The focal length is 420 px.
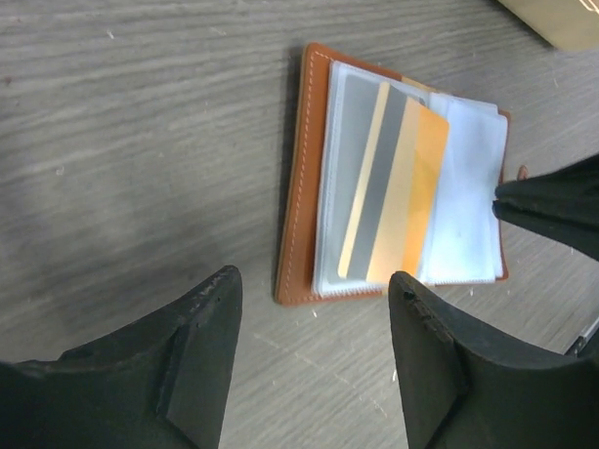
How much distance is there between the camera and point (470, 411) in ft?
0.214

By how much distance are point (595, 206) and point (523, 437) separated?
151 mm

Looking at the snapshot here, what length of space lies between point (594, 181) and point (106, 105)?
0.656 feet

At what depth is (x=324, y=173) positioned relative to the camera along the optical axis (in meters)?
0.166

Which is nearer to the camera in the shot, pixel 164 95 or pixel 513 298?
pixel 164 95

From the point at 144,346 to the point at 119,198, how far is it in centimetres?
6.6

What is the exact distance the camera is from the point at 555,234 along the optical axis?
18.7cm

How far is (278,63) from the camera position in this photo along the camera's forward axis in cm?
16.0

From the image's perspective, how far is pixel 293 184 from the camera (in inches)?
6.34

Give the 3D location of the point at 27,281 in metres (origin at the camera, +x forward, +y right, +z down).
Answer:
(0.121, -0.076, 0.016)

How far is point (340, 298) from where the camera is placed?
0.190 meters

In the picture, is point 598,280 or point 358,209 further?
point 598,280

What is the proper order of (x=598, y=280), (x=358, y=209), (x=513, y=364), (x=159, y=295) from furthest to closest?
(x=598, y=280)
(x=358, y=209)
(x=159, y=295)
(x=513, y=364)

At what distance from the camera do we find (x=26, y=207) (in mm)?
118

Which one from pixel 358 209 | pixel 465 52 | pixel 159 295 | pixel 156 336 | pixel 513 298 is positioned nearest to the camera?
pixel 156 336

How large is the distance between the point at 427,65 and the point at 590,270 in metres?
0.303

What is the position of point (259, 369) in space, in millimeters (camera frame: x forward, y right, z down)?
(171, -16, 59)

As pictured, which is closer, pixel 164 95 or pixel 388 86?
pixel 164 95

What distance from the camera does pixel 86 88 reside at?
0.406 ft

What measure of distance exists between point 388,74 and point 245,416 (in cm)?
15.6

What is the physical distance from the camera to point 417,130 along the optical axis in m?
0.194

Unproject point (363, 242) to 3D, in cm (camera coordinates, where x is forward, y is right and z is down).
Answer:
(18.1, 2.8, 0.8)

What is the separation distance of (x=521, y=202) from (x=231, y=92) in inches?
5.59
